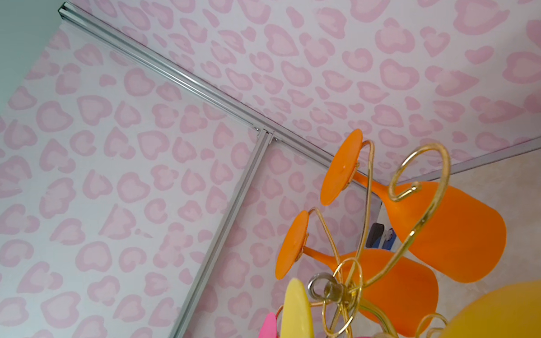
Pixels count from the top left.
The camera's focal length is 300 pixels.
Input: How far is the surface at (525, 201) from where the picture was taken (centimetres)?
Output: ~43.1 centimetres
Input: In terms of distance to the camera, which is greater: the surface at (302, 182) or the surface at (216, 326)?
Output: The surface at (302, 182)
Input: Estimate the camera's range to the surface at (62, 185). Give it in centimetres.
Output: ~77.1 centimetres
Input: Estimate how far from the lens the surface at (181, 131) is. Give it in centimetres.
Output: ~85.2 centimetres
